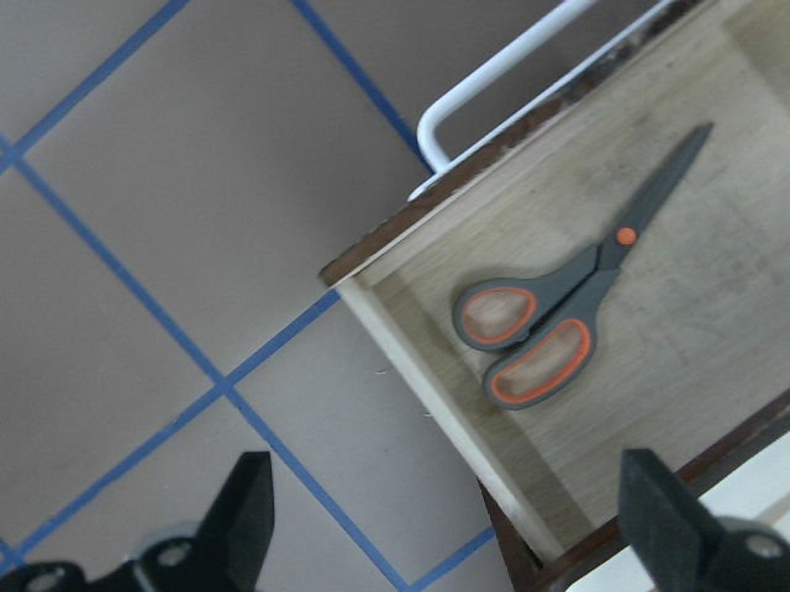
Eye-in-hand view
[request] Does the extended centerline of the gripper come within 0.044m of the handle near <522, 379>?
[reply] No.
